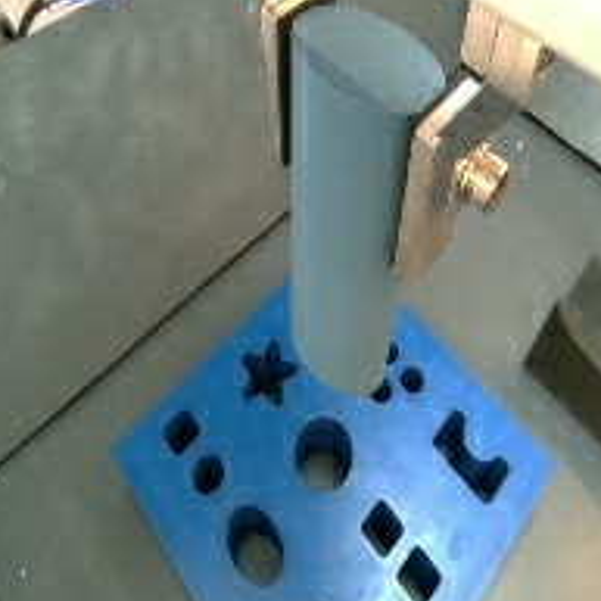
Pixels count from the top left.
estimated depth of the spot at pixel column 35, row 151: 40 centimeters
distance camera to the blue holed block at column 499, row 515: 33 centimeters
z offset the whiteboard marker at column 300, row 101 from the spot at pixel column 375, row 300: not in the image
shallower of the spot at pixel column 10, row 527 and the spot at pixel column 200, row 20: the spot at pixel column 10, row 527
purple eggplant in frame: no
